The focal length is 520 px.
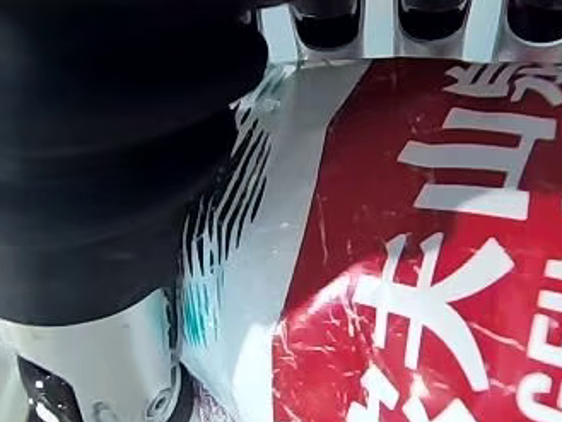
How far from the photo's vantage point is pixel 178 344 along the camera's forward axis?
0.285 feet

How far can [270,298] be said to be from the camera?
0.238 ft

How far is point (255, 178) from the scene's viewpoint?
76 millimetres

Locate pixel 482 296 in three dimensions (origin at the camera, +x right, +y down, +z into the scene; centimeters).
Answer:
(2.3, 1.0, 5.8)

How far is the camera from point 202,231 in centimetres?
7.8

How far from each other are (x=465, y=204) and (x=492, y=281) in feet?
0.04

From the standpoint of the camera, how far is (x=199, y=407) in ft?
0.30

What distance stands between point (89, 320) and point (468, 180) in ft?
0.18

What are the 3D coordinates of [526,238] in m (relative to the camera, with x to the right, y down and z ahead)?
(0.029, 0.003, 0.058)

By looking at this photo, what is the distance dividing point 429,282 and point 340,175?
0.02 metres

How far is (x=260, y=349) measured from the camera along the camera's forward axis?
0.07m

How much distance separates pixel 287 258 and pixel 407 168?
0.067ft

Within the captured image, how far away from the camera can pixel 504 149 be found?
6.5cm

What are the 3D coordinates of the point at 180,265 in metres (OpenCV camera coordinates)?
(-0.015, 0.008, 0.080)

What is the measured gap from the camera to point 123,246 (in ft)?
0.22

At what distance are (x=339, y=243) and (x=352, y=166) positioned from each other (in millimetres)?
11

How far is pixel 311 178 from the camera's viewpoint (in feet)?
0.24

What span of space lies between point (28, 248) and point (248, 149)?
32 mm
